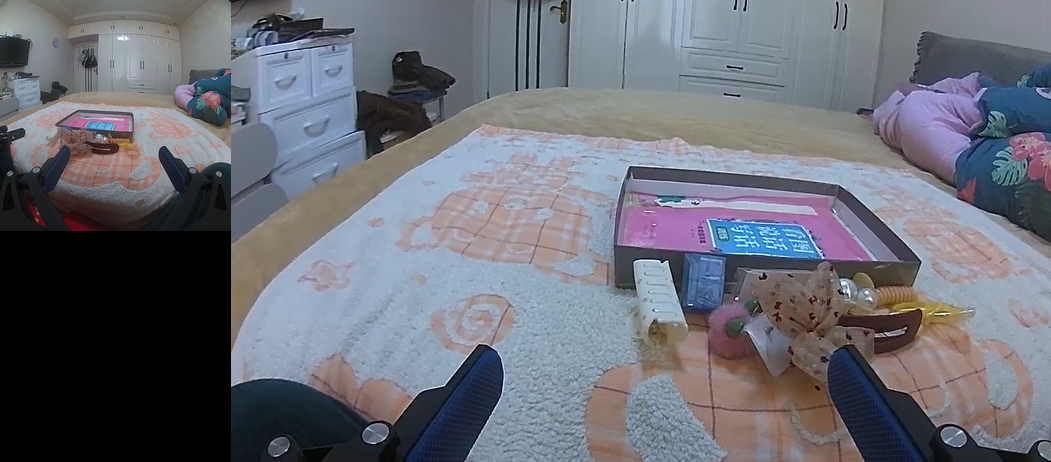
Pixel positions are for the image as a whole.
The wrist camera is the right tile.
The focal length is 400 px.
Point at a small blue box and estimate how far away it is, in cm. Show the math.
Pixel: (704, 280)
Endpoints: (701, 311), (705, 254)
Apparent span = √((705 − 701)² + (311 − 254)²) = 57 px
Real span ≈ 4.3 cm
Distance from the camera = focal length × real span / apparent span = 400 × 4.3 / 57 = 30.2 cm
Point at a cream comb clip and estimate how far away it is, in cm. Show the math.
Pixel: (658, 305)
Endpoints: (637, 302), (679, 298)
Apparent span = √((679 − 637)² + (302 − 298)²) = 42 px
Real span ≈ 2.8 cm
Distance from the camera = focal length × real span / apparent span = 400 × 2.8 / 42 = 26.7 cm
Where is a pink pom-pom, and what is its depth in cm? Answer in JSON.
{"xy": [723, 330], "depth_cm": 26.0}
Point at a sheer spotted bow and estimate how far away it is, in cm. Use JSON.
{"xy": [806, 321], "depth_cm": 23.5}
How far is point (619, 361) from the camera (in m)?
0.248
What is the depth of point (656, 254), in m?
0.322
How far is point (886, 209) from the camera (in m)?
0.558
